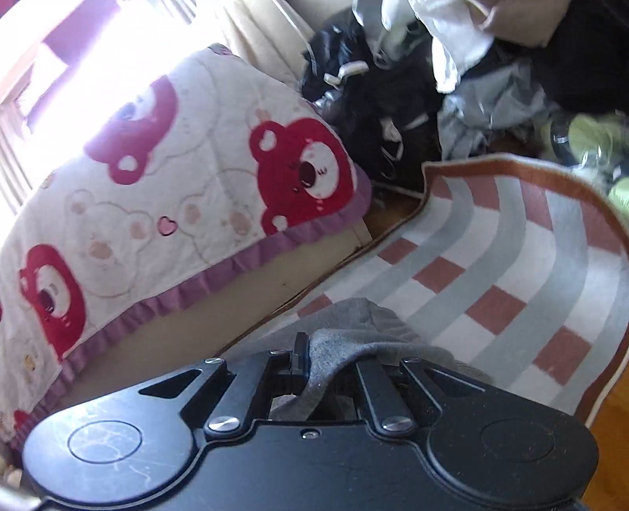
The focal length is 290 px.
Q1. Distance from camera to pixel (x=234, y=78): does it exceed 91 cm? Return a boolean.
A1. False

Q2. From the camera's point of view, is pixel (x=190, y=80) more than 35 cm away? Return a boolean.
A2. True

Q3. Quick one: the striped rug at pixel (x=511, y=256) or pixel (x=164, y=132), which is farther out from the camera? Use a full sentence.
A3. Of pixel (x=164, y=132) and the striped rug at pixel (x=511, y=256), the more remote from the camera is pixel (x=164, y=132).

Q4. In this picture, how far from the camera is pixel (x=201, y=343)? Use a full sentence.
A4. The camera sees pixel (x=201, y=343) at a depth of 58.5 cm.

